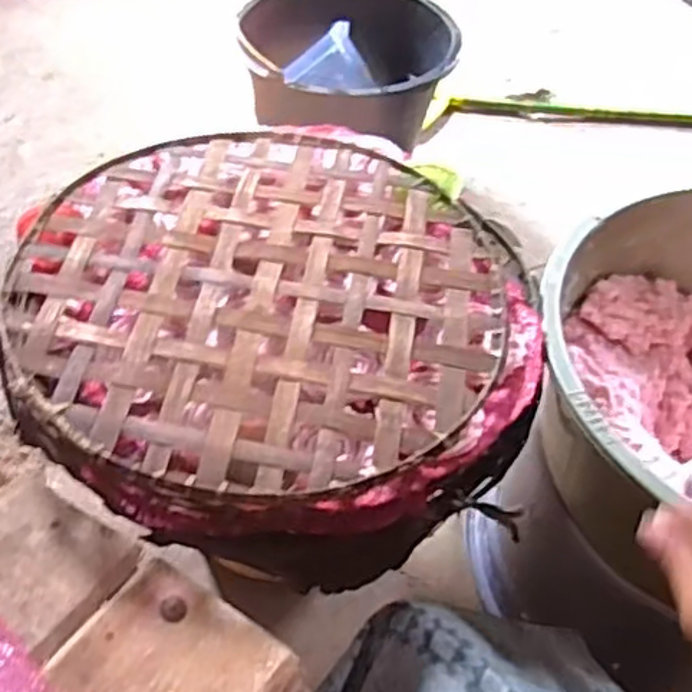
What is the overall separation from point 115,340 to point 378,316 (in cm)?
20.1

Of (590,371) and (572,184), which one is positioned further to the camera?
(572,184)

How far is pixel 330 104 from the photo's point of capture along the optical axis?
3.967 ft

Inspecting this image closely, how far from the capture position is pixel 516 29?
177.4cm

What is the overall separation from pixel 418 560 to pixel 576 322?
12.63 inches

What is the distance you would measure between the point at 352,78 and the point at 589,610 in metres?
0.83

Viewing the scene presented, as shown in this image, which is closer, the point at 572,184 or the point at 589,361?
the point at 589,361

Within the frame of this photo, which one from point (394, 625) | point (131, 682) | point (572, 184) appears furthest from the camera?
point (572, 184)

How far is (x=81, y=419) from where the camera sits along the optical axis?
55.6 cm

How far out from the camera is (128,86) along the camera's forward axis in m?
1.51

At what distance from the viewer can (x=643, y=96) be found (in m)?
1.60

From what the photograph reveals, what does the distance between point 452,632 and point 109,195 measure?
448mm

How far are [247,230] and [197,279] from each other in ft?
0.27

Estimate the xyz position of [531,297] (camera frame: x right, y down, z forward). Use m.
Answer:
(0.152, -0.039, 0.702)

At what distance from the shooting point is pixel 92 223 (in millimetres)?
685

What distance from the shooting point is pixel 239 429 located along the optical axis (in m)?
0.56

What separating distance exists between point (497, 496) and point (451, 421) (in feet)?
1.02

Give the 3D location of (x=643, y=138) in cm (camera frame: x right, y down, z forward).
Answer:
(50.7, -35.5, 147.5)

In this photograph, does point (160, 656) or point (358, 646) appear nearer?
point (160, 656)

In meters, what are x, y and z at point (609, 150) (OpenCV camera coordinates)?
(0.446, -0.334, 1.463)

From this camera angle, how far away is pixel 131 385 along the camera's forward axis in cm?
57.4

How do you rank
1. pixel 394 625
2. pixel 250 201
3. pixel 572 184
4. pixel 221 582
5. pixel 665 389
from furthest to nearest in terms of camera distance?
pixel 572 184 → pixel 221 582 → pixel 665 389 → pixel 250 201 → pixel 394 625

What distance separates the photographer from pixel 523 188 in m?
1.41
